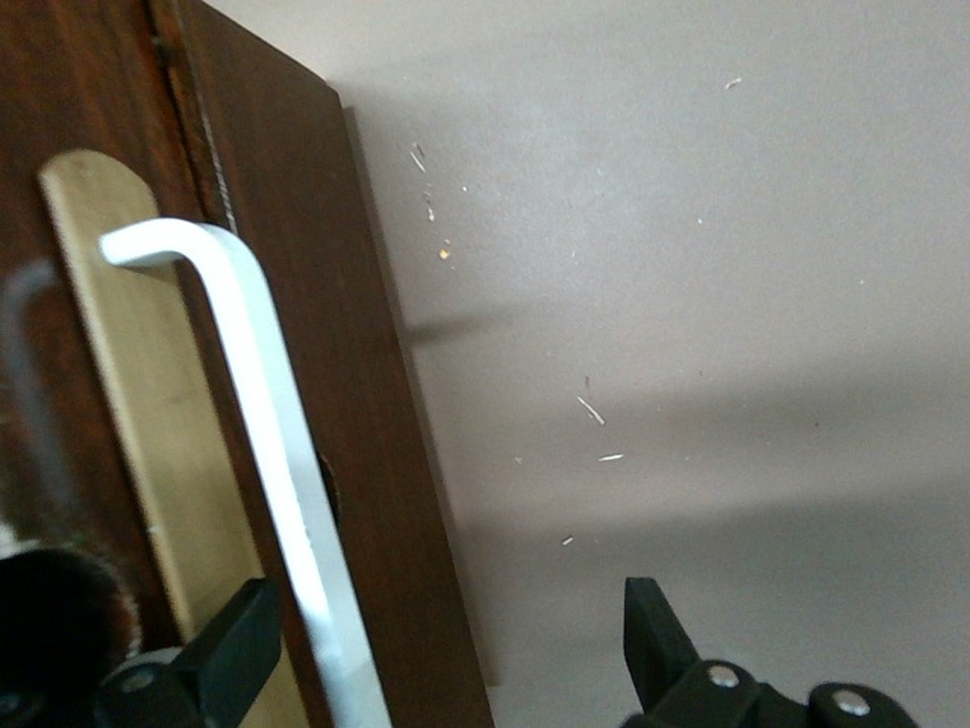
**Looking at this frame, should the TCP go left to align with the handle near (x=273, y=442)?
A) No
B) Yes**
B)

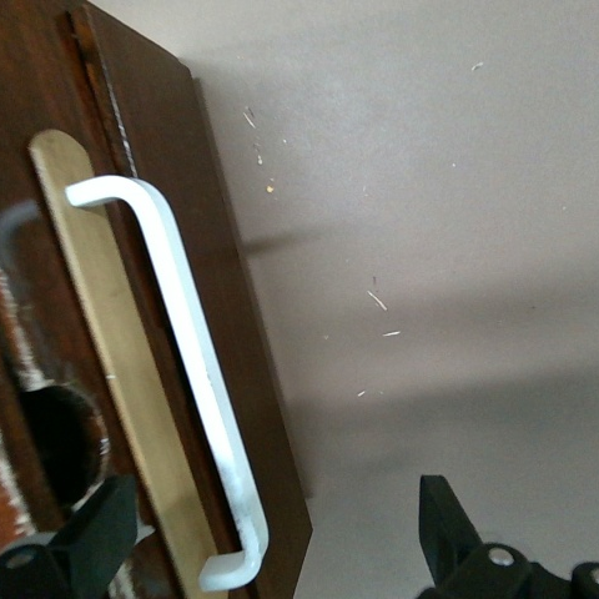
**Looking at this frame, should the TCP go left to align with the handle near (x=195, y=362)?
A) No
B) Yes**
B)

